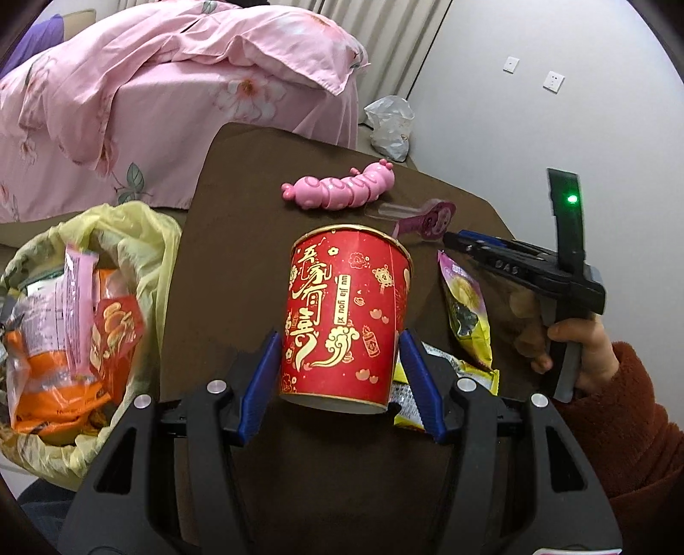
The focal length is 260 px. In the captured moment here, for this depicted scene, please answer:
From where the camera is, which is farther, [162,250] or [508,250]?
[508,250]

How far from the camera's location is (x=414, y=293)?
21.8 centimetres

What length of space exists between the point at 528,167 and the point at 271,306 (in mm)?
1057

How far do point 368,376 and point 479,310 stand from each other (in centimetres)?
14.8

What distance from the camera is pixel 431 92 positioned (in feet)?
4.679

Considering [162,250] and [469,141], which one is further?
[469,141]

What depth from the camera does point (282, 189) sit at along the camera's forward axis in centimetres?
22.3

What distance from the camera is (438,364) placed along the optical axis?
3.46 inches

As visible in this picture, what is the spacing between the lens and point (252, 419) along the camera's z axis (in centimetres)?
6.9

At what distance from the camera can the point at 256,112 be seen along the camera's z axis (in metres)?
0.324

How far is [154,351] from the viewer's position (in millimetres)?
133

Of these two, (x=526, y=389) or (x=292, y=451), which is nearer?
(x=292, y=451)

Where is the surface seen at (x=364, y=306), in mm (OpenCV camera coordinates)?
(11, 14, 110)

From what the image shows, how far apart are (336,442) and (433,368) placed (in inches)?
3.06

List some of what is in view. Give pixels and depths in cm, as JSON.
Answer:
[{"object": "red paper cup", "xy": [344, 316], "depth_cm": 10.7}, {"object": "yellow trash bag", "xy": [128, 239], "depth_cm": 16.6}]

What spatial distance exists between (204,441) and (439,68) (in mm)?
2066

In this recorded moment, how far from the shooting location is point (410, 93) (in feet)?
5.629

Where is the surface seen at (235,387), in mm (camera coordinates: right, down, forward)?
(-34, 38, 76)
